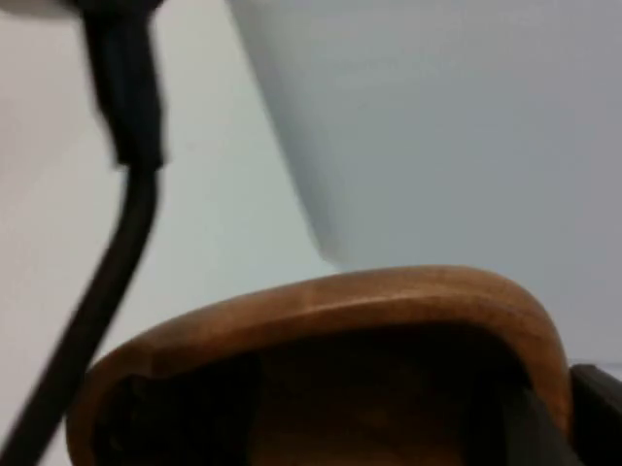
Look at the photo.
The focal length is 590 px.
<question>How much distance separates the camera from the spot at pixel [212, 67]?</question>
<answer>Maybe 45.7 cm.</answer>
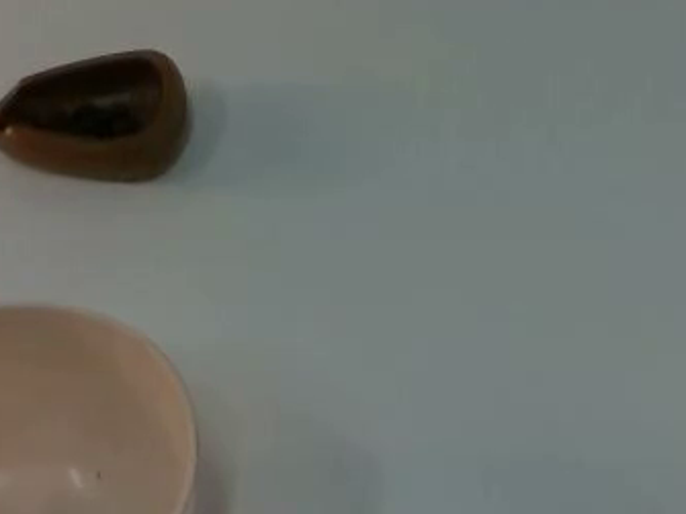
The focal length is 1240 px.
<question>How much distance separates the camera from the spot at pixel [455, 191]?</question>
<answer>Maybe 57.2 cm.</answer>
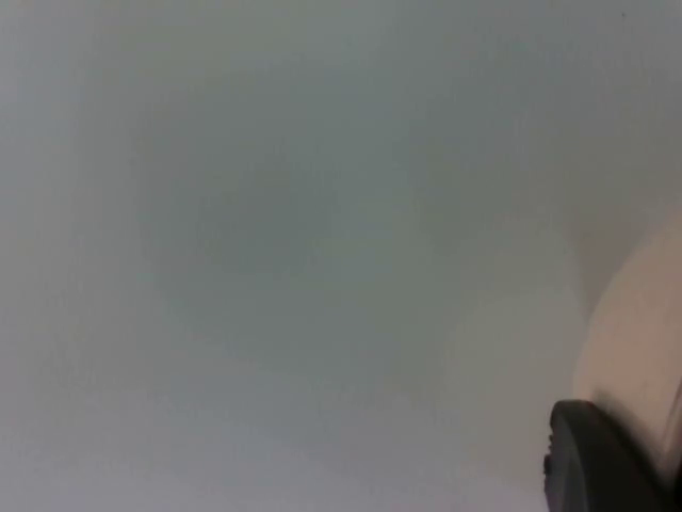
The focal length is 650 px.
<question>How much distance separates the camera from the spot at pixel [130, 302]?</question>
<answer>Maybe 20.6 cm.</answer>
